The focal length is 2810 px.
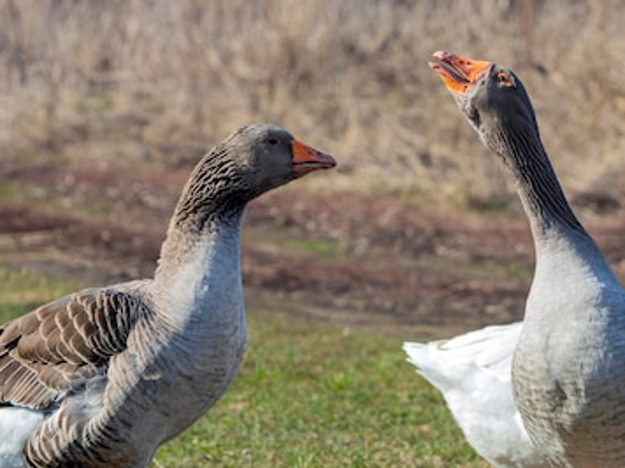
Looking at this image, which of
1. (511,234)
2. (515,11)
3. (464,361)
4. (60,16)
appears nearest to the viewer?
(464,361)

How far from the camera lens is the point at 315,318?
22.5m

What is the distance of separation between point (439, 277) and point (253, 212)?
20.8 ft

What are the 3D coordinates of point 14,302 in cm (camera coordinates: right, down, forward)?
(-232, 53, 2195)

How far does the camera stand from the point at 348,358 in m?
19.1

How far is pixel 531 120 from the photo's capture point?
9681mm

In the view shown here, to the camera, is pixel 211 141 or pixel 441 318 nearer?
pixel 441 318

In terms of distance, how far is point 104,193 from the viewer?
3344cm

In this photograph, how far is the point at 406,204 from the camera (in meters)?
31.6

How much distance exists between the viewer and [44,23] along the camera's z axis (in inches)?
1601

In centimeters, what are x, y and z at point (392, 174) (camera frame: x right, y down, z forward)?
(94, -71, 3322)

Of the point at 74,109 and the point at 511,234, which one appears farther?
the point at 74,109

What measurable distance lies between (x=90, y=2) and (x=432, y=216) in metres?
12.4

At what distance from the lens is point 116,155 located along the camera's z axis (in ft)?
121

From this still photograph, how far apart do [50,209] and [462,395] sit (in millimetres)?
20327

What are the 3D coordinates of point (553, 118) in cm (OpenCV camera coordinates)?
(276, -133, 3216)

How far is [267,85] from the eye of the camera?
37.5 metres

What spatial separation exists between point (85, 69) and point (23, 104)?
1.53 metres

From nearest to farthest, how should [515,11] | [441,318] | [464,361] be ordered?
[464,361], [441,318], [515,11]

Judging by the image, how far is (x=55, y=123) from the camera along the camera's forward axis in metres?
38.5

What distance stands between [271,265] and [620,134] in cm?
602

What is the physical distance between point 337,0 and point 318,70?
101 centimetres

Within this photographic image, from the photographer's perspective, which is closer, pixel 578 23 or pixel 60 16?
pixel 578 23
